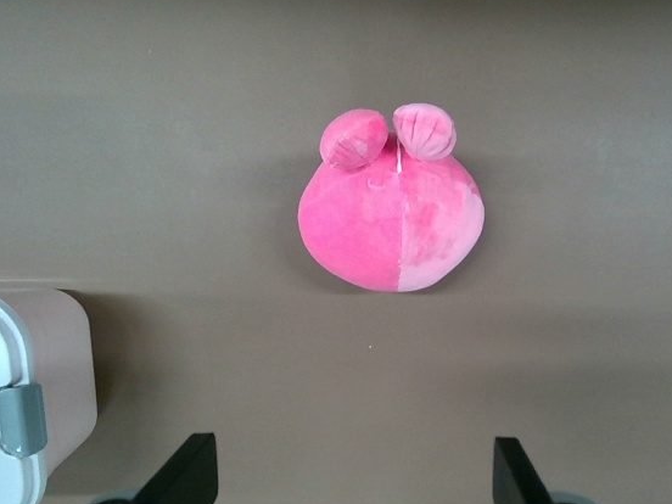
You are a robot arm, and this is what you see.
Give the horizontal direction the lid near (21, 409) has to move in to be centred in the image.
Right
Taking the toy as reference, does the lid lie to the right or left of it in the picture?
Left
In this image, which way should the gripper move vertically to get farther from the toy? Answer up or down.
Down
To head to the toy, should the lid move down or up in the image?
Up
